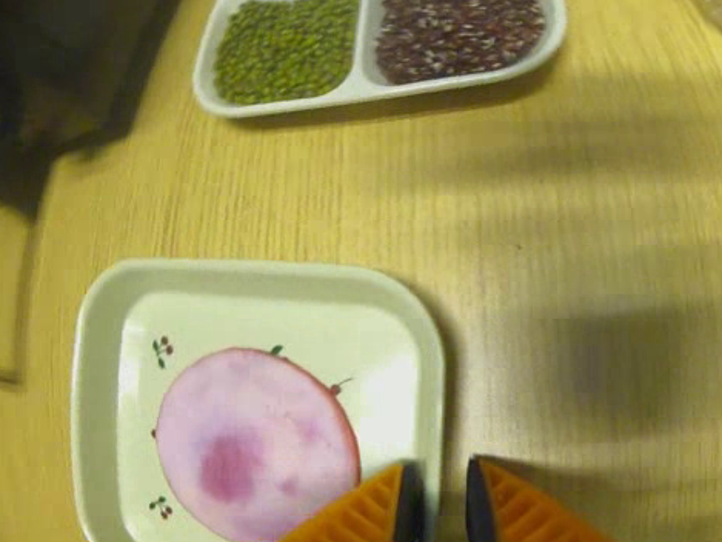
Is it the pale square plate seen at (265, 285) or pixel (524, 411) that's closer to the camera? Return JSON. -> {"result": "pixel (524, 411)"}
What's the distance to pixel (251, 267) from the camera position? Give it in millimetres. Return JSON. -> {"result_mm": 160}
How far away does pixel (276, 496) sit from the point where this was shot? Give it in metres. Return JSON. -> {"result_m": 0.144}
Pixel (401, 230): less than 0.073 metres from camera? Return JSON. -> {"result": false}
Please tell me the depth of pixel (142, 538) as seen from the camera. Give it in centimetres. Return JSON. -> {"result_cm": 16.4}
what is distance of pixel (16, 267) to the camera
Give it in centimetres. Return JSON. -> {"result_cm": 23.9}
